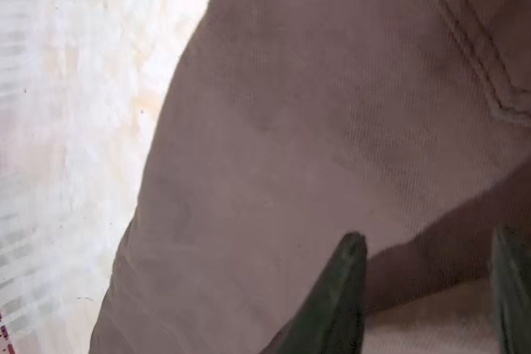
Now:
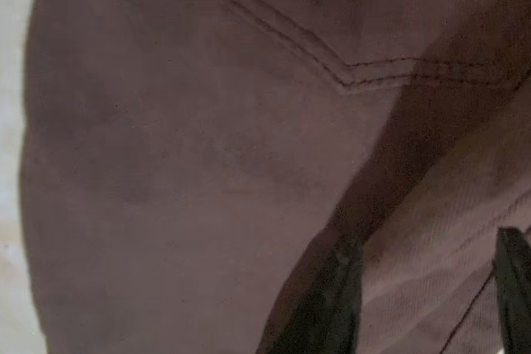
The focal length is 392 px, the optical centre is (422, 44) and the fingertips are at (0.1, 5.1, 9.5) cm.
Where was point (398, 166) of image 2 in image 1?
[525, 226]
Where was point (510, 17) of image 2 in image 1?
out of view
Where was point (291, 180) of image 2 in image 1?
[398, 179]
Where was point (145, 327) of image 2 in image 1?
[208, 242]
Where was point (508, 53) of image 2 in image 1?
out of view
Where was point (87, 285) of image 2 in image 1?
[186, 179]
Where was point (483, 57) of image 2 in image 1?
out of view
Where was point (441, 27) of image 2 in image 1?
out of view
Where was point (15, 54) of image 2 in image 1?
out of view
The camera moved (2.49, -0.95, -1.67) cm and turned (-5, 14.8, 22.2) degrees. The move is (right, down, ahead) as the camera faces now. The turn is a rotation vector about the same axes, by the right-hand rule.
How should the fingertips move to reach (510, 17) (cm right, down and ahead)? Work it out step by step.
Same point in image 1: out of view, so can't triangulate
Depth ≈ 13.8 cm
Right of the camera = (x - centre x) × depth / focal length = (510 - 422) × 13.8 / 392 = 3.1 cm
Down from the camera = (y - centre y) × depth / focal length = (17 - 44) × 13.8 / 392 = -1.0 cm
From the fingertips = (right, down, depth) - fingertips = (3.1, -1.0, 13.8) - (0.1, 5.1, 9.5) = (3.0, -6.1, 4.3) cm
If I closed now, would that point be between the fingertips? no
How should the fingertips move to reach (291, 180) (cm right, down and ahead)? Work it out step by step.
Same point in image 1: (398, 179)
Lens distortion: small
Without the rotation = (398, 179) rotated by (5, -14.8, -22.2) degrees = (345, 165)
Disparity in x = 345 - 291 = 54 px
Pixels from centre = 345 - 422 = -77 px
Depth = (focal length × move right - pixels from centre × move ahead) / disparity = (392 × 2.49 - (-77) × (-1.67)) / 54 = (976.08 - 128.59) / 54 = 847.49 / 54 = 15.7 cm
Right of the camera ≈ -5.3 cm
Down from the camera ≈ 5.1 cm
From the fingertips = (right, down, depth) - fingertips = (-5.3, 5.1, 15.7) - (0.1, 5.1, 9.5) = (-5.4, 0.0, 6.2) cm
If I closed now, would that point be between the fingertips? no
